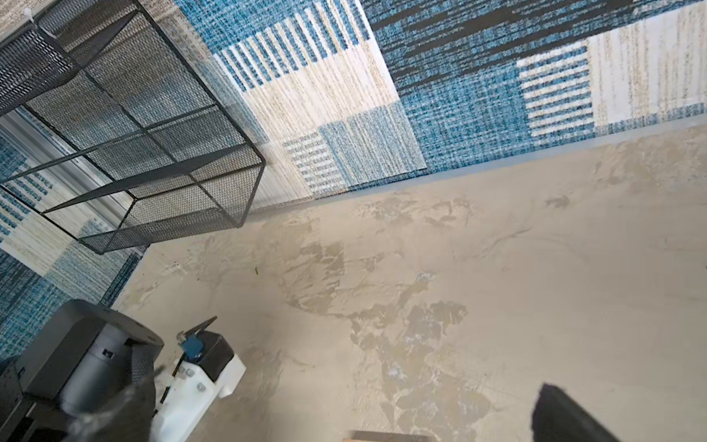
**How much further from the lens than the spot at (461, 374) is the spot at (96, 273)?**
40.5 cm

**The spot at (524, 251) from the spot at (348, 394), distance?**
22.3 cm

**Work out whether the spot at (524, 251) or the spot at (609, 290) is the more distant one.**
the spot at (524, 251)

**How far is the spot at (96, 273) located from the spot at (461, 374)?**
72.9 cm

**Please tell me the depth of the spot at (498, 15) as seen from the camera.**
41.0 cm

